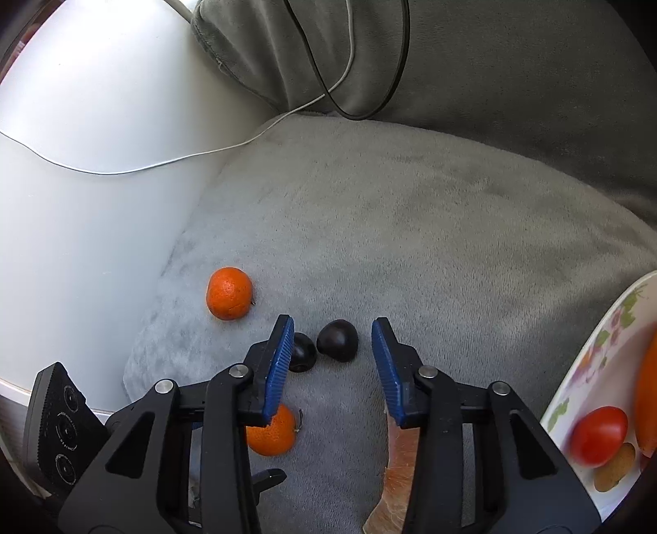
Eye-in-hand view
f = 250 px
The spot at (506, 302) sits 0.105 meters from the camera.
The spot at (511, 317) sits 0.101 meters from the camera.
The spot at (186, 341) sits 0.211 meters from the camera.
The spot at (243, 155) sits 0.282 meters from the camera.
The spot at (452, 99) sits 0.141 meters from the camera.
